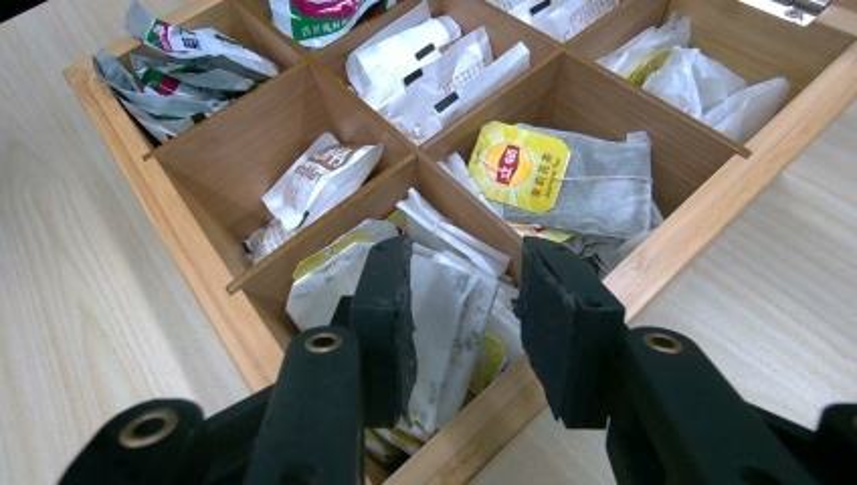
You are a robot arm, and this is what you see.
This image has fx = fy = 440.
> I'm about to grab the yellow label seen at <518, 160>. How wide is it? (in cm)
around 3.1 centimetres
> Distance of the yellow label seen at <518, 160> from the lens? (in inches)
around 6.0 inches
